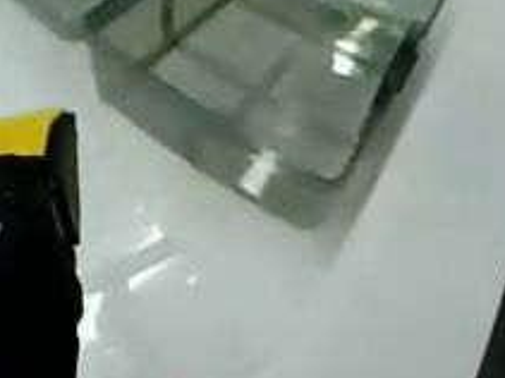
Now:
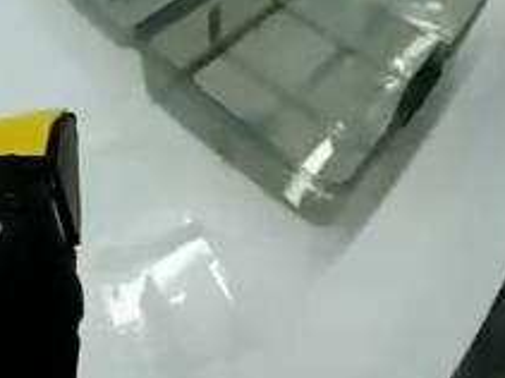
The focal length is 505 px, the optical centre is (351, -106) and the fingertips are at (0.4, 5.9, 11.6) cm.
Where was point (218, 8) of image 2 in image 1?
out of view
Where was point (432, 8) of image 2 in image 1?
out of view
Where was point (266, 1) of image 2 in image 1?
out of view
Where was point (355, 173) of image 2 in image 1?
[345, 168]
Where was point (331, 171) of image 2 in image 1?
[315, 166]
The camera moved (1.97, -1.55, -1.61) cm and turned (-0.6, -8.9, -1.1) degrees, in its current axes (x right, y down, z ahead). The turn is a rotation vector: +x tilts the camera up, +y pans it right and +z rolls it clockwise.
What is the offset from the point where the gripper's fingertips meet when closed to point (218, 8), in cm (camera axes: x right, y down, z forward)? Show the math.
Same point in image 1: out of view, so can't triangulate
Depth by eye ≈ 25.8 cm
Right of the camera ≈ -7.1 cm
Down from the camera ≈ 6.1 cm
From the fingertips = (right, down, depth) - fingertips = (-7.1, 6.1, 25.8) - (0.4, 5.9, 11.6) = (-7.5, 0.2, 14.2) cm
Would closing now pinch that exact spot? no
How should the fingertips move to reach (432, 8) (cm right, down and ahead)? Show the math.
Same point in image 1: out of view, so can't triangulate
Depth by eye ≈ 29.9 cm
Right of the camera ≈ 4.9 cm
Down from the camera ≈ 6.9 cm
From the fingertips = (right, down, depth) - fingertips = (4.9, 6.9, 29.9) - (0.4, 5.9, 11.6) = (4.5, 1.0, 18.3) cm
Would closing now pinch that exact spot? no
